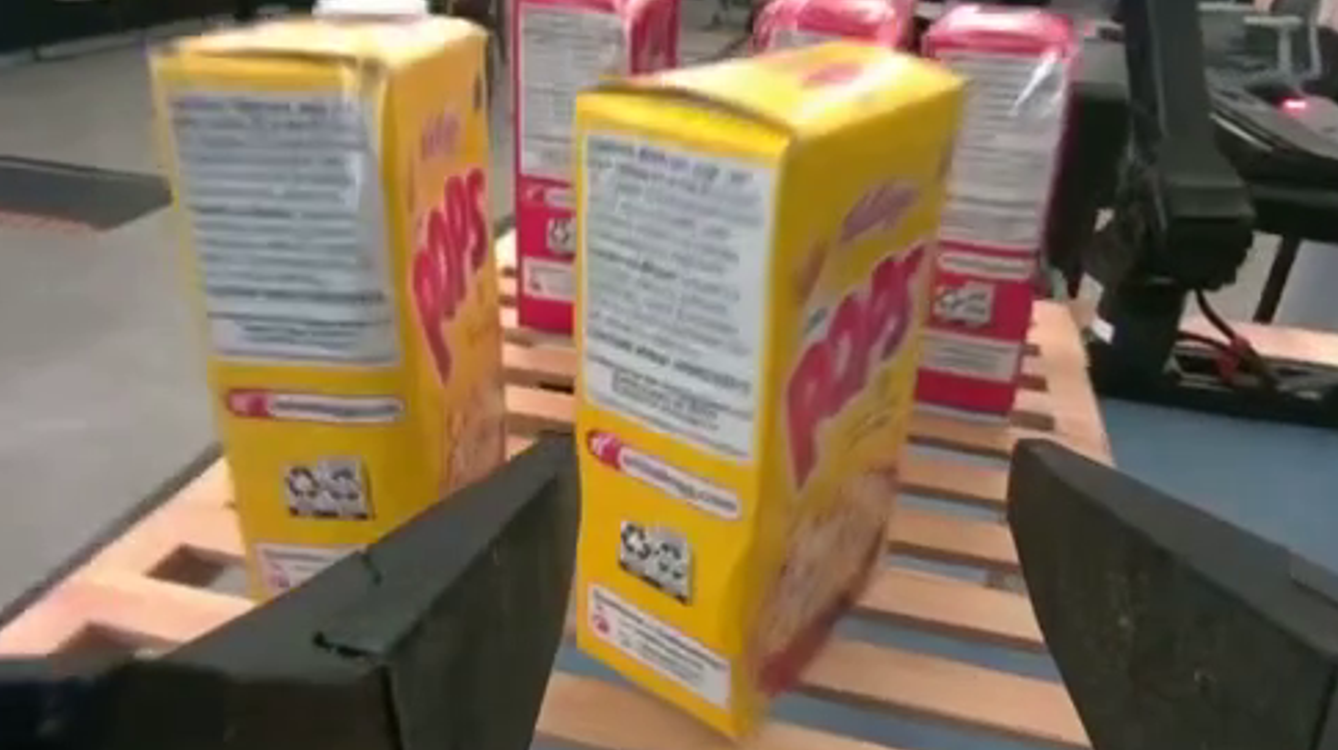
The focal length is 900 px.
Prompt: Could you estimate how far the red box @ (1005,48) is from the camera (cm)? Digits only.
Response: 24.4

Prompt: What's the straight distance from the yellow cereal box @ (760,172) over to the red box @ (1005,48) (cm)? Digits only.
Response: 14.5

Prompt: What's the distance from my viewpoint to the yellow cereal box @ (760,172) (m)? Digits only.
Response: 0.131

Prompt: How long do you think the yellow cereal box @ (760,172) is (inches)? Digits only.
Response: 5.0

